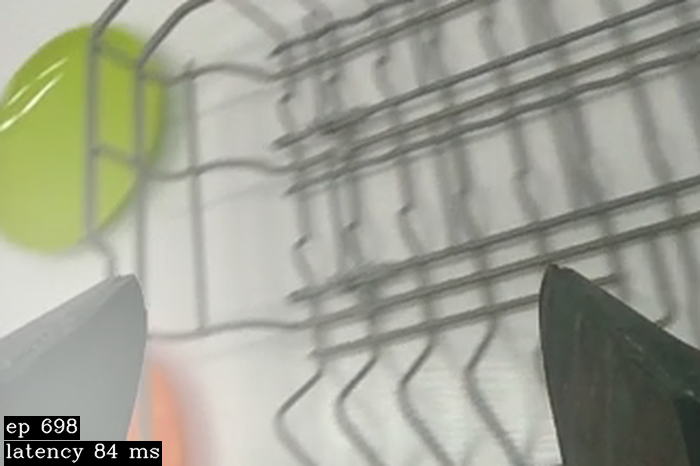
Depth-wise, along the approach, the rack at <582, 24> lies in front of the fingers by 0.225 m.
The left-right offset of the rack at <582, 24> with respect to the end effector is 0.104 m right.
